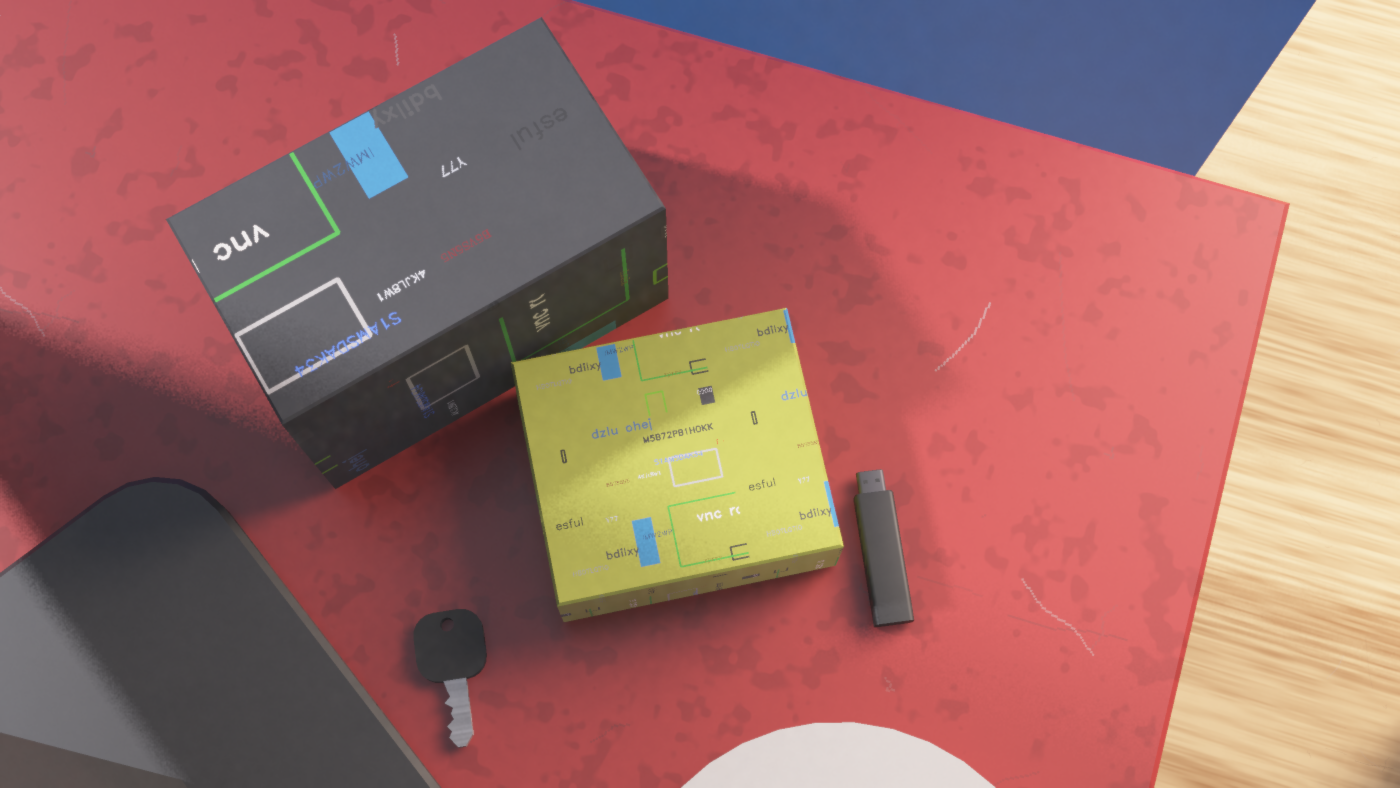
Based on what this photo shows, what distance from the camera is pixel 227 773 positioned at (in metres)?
0.504

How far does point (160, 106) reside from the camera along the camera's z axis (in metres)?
0.571

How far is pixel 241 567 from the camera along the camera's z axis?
520 millimetres

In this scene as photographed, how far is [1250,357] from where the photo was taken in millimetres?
551

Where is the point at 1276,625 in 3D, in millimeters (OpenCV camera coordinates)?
(385, 154, 1195)

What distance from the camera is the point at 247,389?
545mm

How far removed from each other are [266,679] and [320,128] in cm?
17.6

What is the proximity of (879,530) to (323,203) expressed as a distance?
0.608 feet

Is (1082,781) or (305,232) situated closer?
(305,232)

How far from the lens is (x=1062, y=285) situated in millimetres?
556

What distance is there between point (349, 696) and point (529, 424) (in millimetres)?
93

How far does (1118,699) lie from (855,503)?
95 mm

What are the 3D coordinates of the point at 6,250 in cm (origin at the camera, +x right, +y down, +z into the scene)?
(-21.6, -4.5, 55.7)

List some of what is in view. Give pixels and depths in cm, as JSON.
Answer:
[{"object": "box", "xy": [676, 464], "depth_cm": 50.9}]

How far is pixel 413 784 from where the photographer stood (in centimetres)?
50.3

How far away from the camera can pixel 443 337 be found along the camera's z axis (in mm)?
475

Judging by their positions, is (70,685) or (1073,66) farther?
(1073,66)
